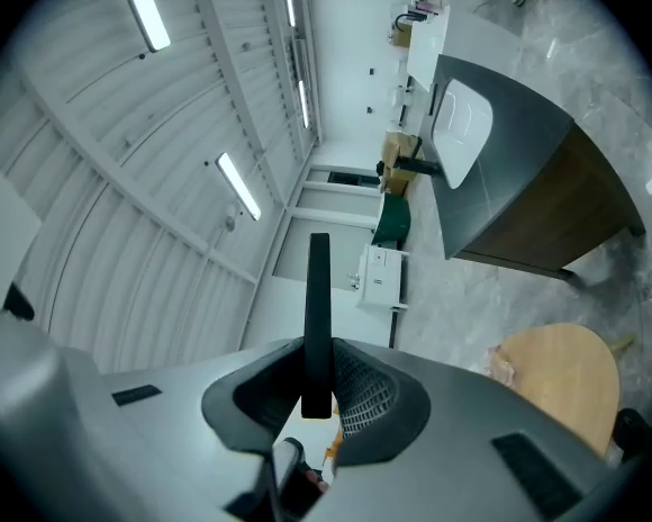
[request] Farther one, the spot at (x=169, y=299) or the spot at (x=334, y=191)?
[reply] the spot at (x=334, y=191)
[request] Farther one, the spot at (x=282, y=313) or the spot at (x=196, y=146)?
[reply] the spot at (x=282, y=313)
[request] Farther one, the spot at (x=304, y=196) or the spot at (x=419, y=306)?
[reply] the spot at (x=304, y=196)
[request] Give me the depth of the spot at (x=232, y=156).
[reply] 2.12 m
